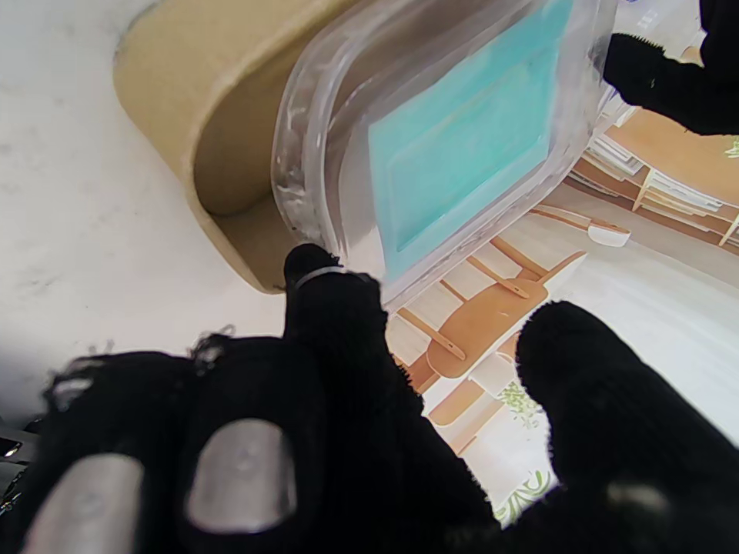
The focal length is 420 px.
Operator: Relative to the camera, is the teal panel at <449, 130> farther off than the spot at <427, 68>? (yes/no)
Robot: Yes
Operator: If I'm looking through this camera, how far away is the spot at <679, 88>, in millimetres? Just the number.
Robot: 175
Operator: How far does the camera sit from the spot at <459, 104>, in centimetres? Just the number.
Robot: 15.5
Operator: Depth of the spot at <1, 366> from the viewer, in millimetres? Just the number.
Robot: 174
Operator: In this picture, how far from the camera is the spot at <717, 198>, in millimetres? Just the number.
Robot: 614
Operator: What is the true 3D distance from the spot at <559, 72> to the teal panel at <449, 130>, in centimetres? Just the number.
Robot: 6.5
